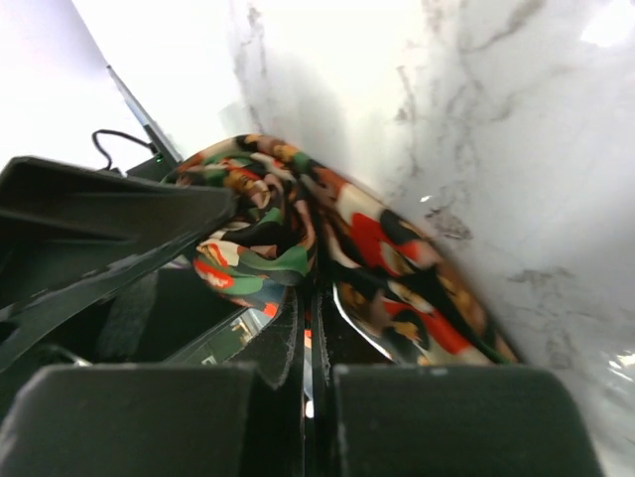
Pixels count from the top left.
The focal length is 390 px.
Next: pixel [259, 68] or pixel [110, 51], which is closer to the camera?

pixel [259, 68]

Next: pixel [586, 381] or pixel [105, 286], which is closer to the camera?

pixel [586, 381]

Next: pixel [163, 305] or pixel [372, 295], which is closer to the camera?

pixel [372, 295]

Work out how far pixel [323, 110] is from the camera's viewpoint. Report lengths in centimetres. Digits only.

10.6

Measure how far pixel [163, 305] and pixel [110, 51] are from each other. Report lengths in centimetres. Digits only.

47.6

